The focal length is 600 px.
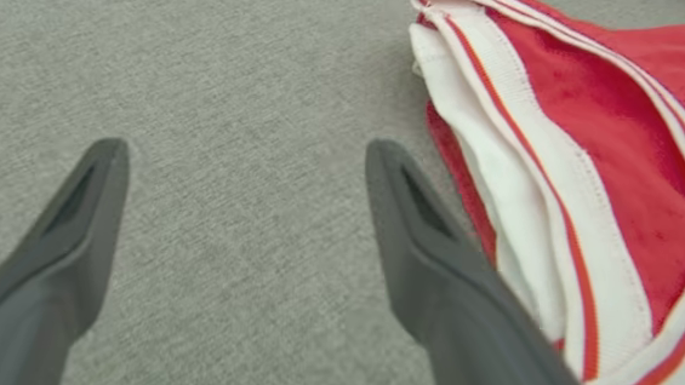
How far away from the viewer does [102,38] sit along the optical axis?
0.227 metres

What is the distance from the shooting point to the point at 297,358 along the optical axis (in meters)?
0.154

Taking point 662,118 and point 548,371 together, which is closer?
point 548,371

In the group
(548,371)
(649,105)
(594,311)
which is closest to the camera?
(548,371)

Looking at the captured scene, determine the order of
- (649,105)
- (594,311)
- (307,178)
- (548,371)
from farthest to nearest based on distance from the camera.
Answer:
1. (649,105)
2. (307,178)
3. (594,311)
4. (548,371)

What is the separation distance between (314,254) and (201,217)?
35 millimetres

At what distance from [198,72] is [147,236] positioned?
81mm

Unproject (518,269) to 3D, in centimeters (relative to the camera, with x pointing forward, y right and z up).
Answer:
(18.2, 4.9, -2.1)

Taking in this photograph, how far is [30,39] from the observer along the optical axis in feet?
0.717

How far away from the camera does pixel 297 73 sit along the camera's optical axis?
23.2 cm

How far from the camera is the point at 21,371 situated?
0.204ft

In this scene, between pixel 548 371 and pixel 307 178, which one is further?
pixel 307 178

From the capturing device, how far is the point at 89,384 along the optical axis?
137 millimetres

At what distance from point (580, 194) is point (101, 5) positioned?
202 mm

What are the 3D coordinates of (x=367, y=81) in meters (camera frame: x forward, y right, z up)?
(0.236, 0.011, 0.045)

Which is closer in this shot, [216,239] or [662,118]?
[216,239]

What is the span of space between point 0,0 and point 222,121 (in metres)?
0.131

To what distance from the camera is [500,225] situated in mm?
190

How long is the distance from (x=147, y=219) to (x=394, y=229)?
101 mm

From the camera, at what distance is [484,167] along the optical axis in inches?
7.74

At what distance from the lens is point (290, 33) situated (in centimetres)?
25.1

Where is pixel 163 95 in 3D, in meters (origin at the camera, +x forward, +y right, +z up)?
(0.209, -0.065, 0.036)

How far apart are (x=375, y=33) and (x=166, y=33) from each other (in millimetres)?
92
